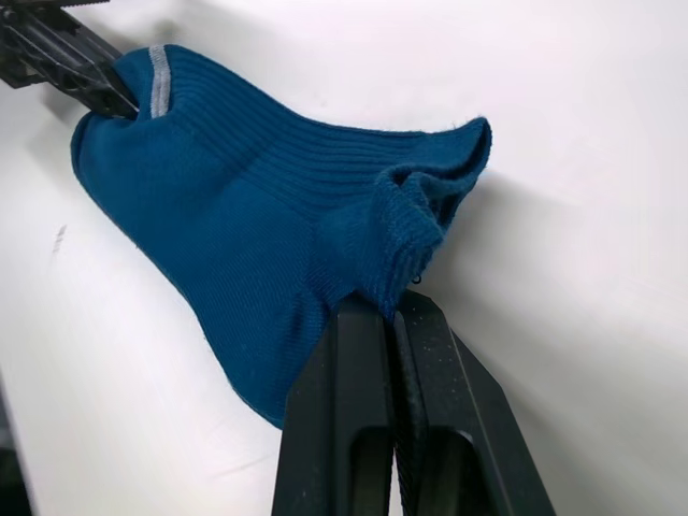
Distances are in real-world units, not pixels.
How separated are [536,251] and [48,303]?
18.4cm

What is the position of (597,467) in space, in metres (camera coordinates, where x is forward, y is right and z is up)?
(0.094, 0.057, -0.047)

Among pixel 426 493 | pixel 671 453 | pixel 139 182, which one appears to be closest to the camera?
pixel 426 493

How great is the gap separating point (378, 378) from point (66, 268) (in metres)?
0.168

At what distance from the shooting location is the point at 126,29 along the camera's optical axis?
0.260 meters

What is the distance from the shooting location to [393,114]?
158mm

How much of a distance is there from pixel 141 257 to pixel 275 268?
6.8 cm

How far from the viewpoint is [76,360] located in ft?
0.500

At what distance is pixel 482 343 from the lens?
11.1 cm

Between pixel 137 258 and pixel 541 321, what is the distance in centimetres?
14.6

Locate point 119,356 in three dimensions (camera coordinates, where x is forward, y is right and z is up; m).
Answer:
(0.147, -0.078, -0.035)

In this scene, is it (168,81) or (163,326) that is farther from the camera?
(168,81)

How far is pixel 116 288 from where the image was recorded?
0.163m

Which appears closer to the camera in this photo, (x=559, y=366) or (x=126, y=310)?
(x=559, y=366)

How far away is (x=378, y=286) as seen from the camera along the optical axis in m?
0.082

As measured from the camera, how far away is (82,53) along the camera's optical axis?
194 mm

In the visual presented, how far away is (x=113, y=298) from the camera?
16.1 cm

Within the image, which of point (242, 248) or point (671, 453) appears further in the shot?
point (242, 248)

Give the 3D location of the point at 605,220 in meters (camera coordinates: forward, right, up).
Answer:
(0.117, 0.074, 0.010)

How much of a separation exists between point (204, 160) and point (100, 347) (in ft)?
0.260

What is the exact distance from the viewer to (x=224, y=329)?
0.130 meters

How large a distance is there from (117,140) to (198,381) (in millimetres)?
118

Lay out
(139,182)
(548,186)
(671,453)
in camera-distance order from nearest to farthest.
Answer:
(671,453)
(548,186)
(139,182)
